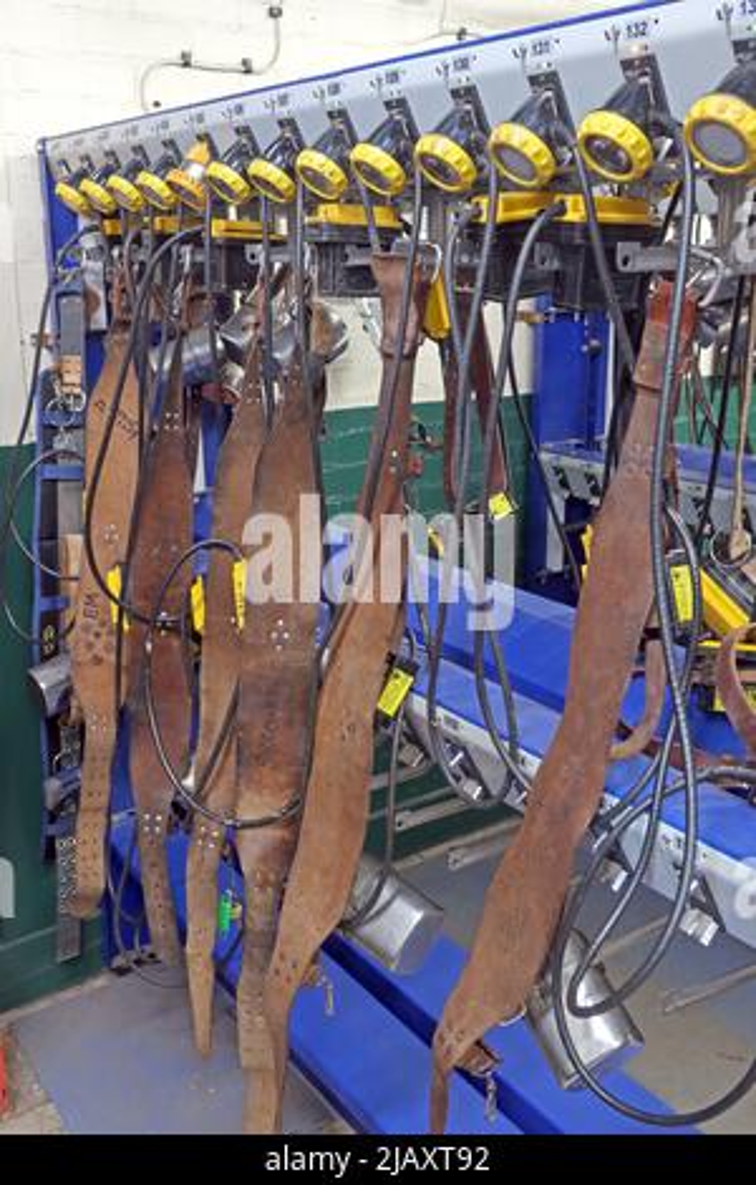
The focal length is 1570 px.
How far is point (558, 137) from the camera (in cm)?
154.0
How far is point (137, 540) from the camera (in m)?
2.256
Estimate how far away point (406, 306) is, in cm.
163.0
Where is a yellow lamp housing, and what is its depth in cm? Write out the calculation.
Location: (621, 134)
Edge pixels: (606, 180), (638, 76)
Size in pixels = √((638 − 606)² + (180 − 76)²) = 109 px
True size ≈ 10.0 cm
Depth = focal length × true size ÷ size in pixels = 1570 × 10.0 ÷ 109 = 144.0 cm
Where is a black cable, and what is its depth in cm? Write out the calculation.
Location: (681, 734)
Edge pixels: (636, 1113), (681, 137)
Size in pixels = √((681 − 636)² + (1113 − 137)²) = 977 px
True size ≈ 86.9 cm
Depth = focal length × true size ÷ size in pixels = 1570 × 86.9 ÷ 977 = 139.6 cm
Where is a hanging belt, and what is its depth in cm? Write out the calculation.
Location: (346, 712)
Edge pixels: (270, 1128), (422, 265)
Size in pixels = √((422 − 270)² + (1128 − 265)²) = 876 px
True size ≈ 102.6 cm
Depth = focal length × true size ÷ size in pixels = 1570 × 102.6 ÷ 876 = 183.9 cm
